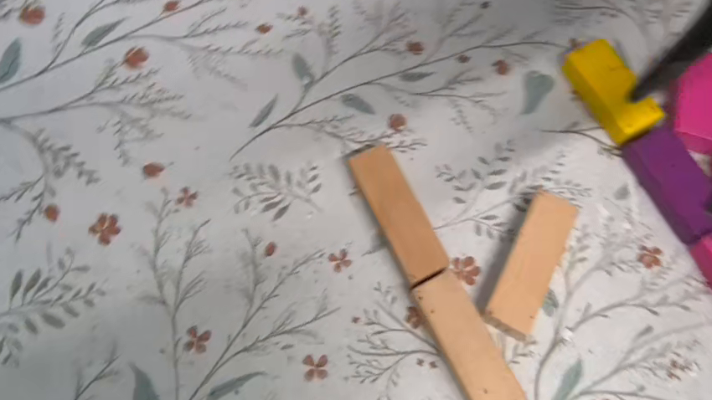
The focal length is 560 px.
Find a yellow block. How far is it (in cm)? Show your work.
Location: (606, 88)
Edge pixels: (577, 48), (643, 133)
Apparent span = sqrt((643 - 577)^2 + (133 - 48)^2) = 108 px
Physical span ≈ 6.1 cm
Depth = focal length * physical span / apparent span = 560 * 6.1 / 108 = 31.6 cm
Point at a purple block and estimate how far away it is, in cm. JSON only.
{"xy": [674, 183], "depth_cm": 31.3}
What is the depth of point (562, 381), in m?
0.287
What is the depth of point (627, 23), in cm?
36.9
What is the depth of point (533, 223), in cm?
30.1
